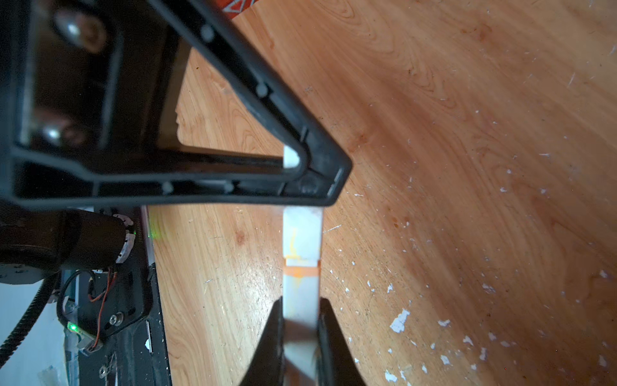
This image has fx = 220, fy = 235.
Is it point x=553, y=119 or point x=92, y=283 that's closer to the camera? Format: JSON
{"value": "point x=553, y=119"}
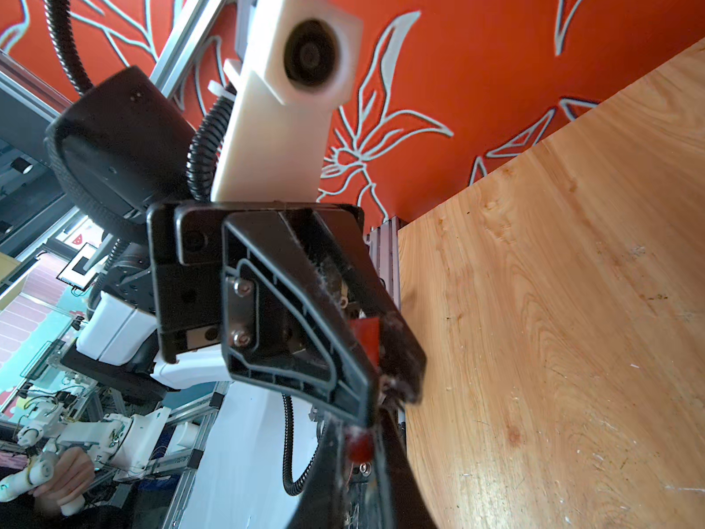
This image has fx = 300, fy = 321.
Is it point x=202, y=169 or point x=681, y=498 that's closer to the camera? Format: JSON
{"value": "point x=202, y=169"}
